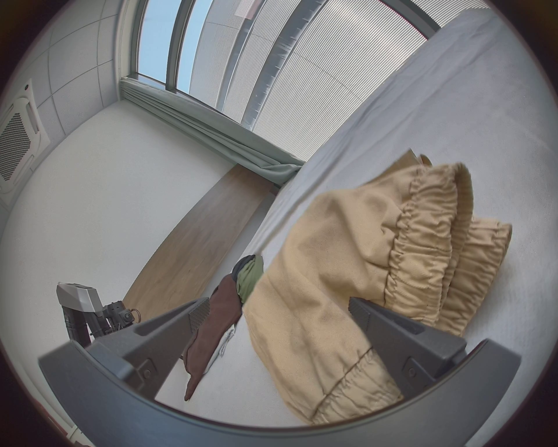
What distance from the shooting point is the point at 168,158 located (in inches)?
41.77

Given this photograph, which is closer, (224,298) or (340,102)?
(224,298)

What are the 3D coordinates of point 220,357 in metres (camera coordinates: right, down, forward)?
(-0.143, 0.327, 0.279)

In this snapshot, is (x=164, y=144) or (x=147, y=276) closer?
(x=147, y=276)

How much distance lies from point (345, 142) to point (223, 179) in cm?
99.8

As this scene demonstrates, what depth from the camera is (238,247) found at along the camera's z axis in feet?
3.318

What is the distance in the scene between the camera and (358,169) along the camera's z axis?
0.817ft

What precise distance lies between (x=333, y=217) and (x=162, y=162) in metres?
1.440

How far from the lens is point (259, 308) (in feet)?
0.524

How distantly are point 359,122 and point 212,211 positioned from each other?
3.293 ft

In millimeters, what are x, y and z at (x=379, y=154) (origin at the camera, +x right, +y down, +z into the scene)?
(168, -115, 208)

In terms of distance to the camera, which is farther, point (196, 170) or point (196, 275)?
point (196, 170)

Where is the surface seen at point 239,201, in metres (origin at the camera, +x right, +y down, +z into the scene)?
(-0.300, -0.174, 1.149)

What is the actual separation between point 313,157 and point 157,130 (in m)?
1.545

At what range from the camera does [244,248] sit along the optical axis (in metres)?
1.026

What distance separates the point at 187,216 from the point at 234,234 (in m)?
0.355

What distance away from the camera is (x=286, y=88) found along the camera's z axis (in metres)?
0.781

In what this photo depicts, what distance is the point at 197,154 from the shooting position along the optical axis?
3.910 ft

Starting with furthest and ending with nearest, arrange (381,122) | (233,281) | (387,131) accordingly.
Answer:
(233,281)
(381,122)
(387,131)

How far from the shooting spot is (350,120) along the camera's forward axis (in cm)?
58.9

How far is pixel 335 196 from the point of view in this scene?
165 mm

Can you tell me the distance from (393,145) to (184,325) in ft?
1.014

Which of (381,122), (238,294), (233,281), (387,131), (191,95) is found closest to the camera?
(387,131)
